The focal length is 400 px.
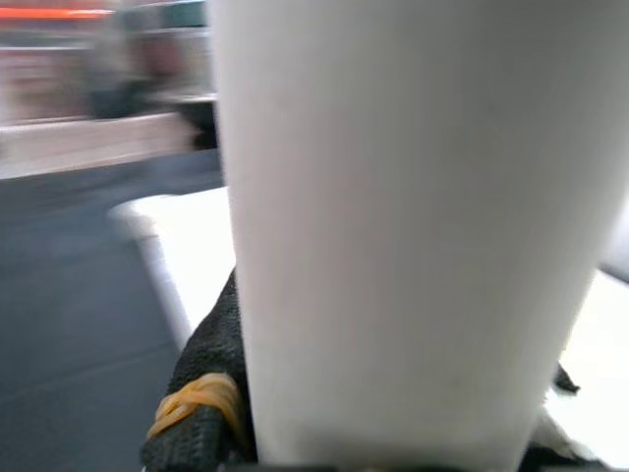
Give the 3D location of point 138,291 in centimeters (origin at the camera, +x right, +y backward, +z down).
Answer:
(-18.1, -40.5, 6.2)

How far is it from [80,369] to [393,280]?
34.7 cm

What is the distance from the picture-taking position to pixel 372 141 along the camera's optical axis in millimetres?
44

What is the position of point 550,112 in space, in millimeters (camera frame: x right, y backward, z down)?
(25, -42, -13)

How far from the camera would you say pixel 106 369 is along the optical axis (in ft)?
1.04

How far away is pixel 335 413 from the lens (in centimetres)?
6.3

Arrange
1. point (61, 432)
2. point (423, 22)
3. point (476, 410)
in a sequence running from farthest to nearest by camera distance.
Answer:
1. point (61, 432)
2. point (476, 410)
3. point (423, 22)

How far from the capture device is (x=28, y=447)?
258 millimetres

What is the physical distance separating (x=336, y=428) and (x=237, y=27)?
0.06m

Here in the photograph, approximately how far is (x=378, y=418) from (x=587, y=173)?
0.147 ft

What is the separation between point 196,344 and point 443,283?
1.78 inches

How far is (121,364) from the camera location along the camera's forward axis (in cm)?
32.2

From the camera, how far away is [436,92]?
0.137 ft

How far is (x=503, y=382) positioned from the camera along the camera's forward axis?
0.192ft

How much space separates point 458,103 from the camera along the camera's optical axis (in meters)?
0.04

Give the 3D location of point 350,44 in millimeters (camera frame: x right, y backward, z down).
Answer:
(4, -41, -19)

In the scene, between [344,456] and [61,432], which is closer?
[344,456]

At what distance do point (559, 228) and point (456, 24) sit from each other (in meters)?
0.03

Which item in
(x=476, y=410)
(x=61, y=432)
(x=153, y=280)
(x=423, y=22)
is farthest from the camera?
(x=153, y=280)

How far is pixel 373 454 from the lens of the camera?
2.56 inches

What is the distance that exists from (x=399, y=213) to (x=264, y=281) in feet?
0.08

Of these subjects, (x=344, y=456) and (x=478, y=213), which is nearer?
(x=478, y=213)
